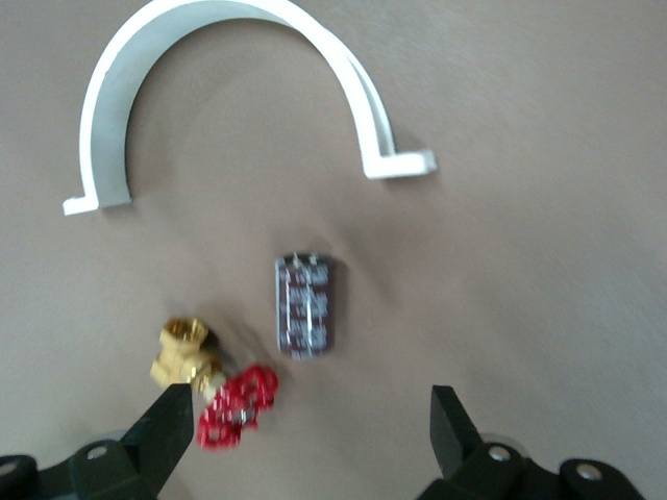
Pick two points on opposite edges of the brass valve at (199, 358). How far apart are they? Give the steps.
Real size ≈ 3.5 cm
Edge pixels: (161, 347), (221, 365)
Apparent size = sqrt((221 - 161)^2 + (365 - 347)^2) = 63 px
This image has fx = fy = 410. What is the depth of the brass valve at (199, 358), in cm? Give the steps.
Depth = focal length * real size / apparent size = 410 * 3.5 / 63 = 22.8 cm
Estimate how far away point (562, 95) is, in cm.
16.3
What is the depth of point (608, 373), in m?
0.184
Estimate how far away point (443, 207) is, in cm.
18.8
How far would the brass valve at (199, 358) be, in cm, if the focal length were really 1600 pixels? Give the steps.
Depth = focal length * real size / apparent size = 1600 * 3.5 / 63 = 88.9 cm
